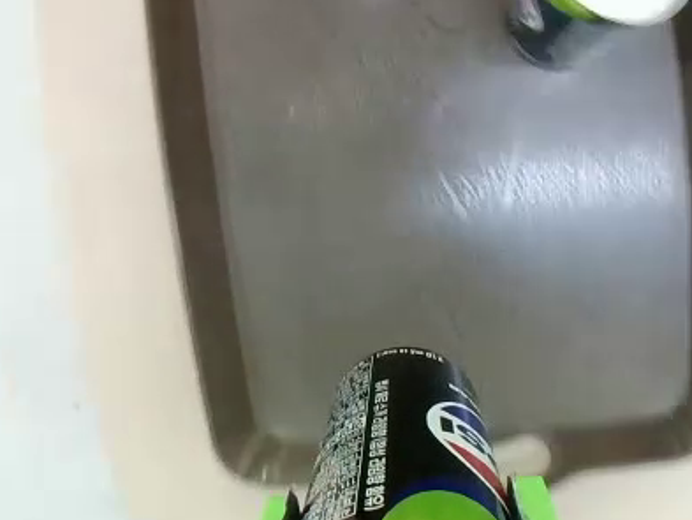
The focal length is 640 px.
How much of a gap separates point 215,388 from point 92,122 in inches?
6.76

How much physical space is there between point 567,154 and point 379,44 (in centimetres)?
11.0

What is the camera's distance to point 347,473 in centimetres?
13.8

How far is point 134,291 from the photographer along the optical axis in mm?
364

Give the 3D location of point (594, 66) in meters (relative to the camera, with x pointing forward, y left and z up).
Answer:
(0.299, -0.125, 0.101)

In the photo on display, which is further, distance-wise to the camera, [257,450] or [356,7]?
[257,450]

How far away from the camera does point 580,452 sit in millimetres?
319

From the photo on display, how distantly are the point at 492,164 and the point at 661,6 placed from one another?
0.14 metres

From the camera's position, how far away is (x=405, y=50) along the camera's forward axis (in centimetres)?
31.4

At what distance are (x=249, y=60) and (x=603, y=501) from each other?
0.32 meters

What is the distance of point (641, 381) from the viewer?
321mm

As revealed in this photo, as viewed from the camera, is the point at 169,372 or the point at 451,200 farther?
the point at 169,372

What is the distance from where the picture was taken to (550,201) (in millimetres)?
315

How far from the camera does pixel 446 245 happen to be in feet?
1.07

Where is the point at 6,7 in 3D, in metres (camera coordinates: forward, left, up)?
(0.351, 0.217, 0.168)

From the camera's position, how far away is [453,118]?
0.32m

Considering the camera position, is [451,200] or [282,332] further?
[282,332]

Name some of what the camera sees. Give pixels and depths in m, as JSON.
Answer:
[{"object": "Pepsi can", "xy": [405, 462], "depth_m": 0.135}]
